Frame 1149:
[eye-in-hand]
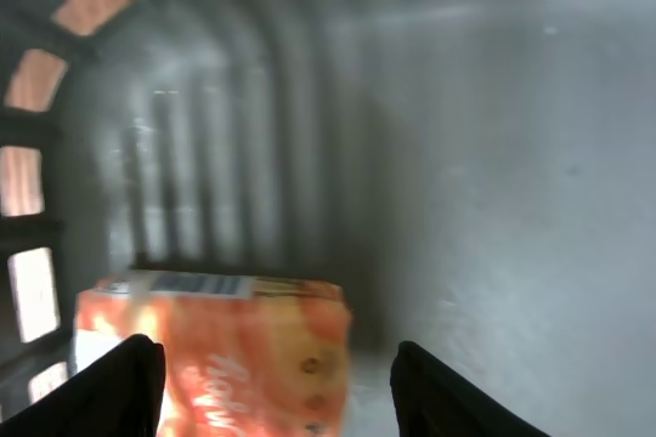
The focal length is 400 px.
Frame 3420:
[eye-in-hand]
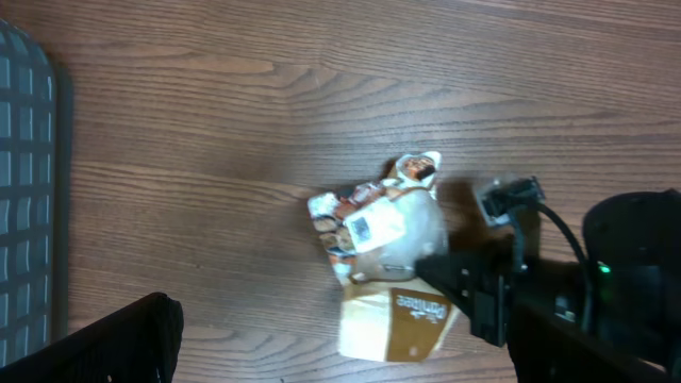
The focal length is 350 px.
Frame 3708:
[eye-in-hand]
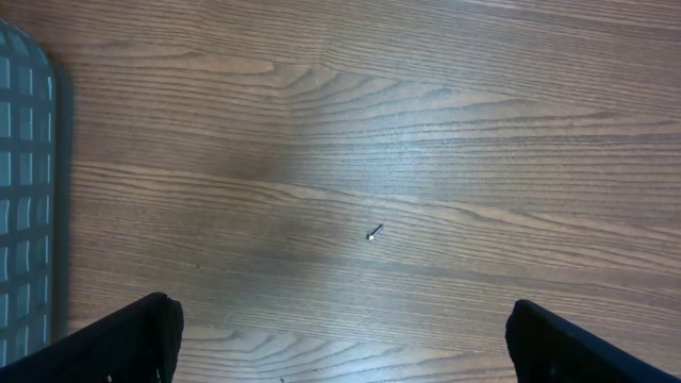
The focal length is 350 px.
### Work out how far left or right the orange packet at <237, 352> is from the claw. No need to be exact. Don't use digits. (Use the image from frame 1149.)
left by nine millimetres

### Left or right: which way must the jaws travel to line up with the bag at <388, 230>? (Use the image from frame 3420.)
right

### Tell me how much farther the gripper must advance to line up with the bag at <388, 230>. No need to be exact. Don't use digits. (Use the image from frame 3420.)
two hundred eleven millimetres

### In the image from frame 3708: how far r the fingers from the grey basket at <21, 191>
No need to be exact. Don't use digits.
three hundred eleven millimetres

